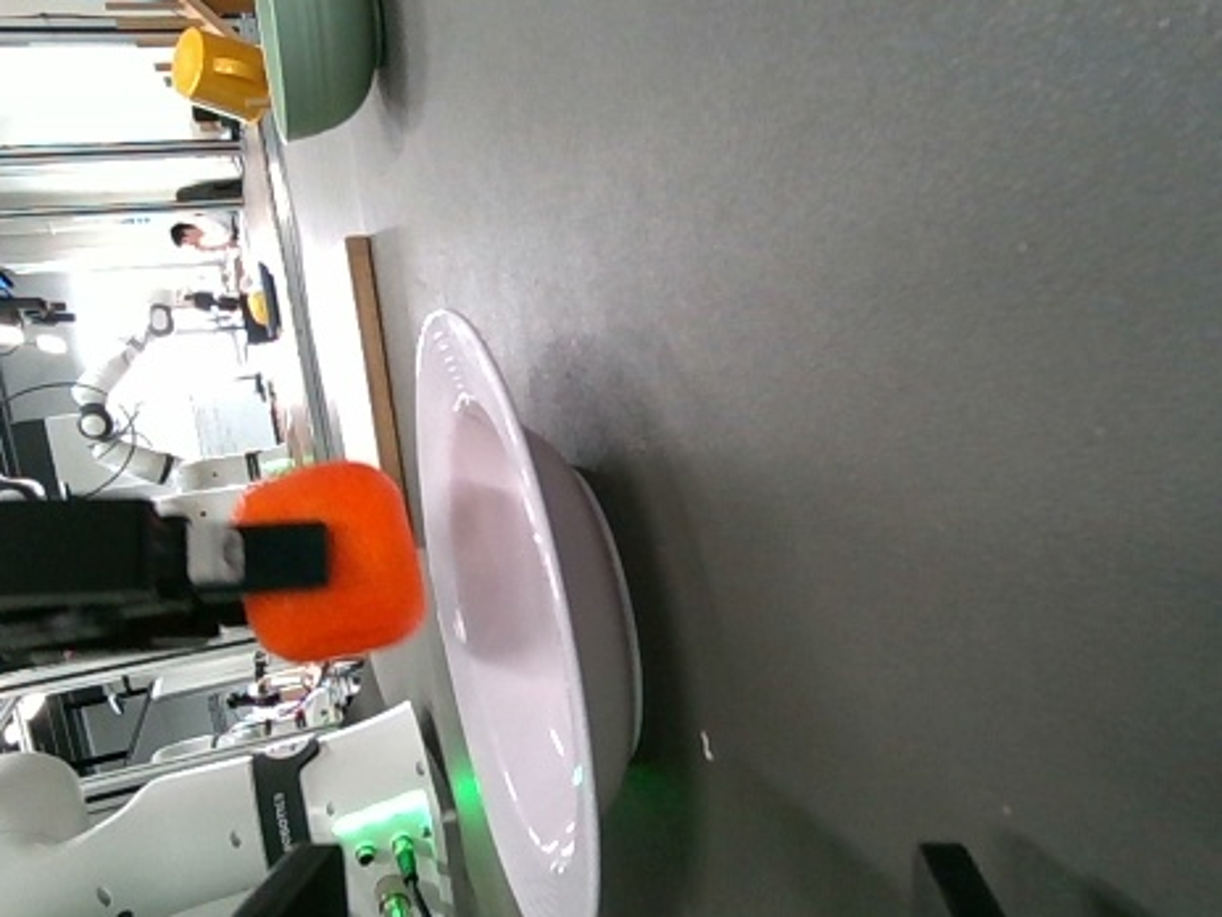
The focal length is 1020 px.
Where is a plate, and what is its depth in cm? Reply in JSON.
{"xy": [575, 665], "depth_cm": 24.1}
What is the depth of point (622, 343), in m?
0.276
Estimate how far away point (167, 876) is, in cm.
78.3
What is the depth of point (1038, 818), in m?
0.148
